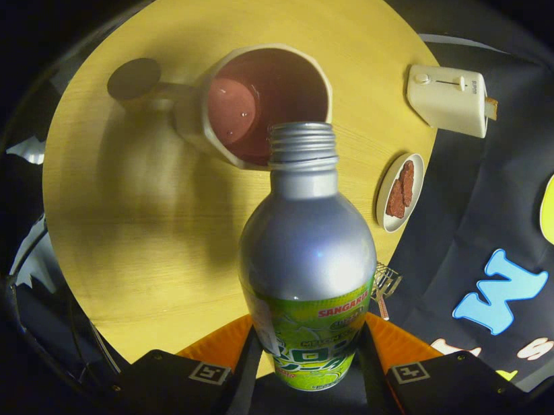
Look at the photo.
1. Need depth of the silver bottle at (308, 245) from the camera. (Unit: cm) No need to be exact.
Approximately 7 centimetres.
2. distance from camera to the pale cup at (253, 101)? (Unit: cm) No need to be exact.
Approximately 19 centimetres.
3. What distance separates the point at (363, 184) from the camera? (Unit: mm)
Approximately 376 millimetres.
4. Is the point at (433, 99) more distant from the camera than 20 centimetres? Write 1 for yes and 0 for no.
1
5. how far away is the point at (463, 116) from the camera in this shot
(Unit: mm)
Approximately 286 millimetres.
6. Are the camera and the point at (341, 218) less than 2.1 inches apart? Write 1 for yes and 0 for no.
0
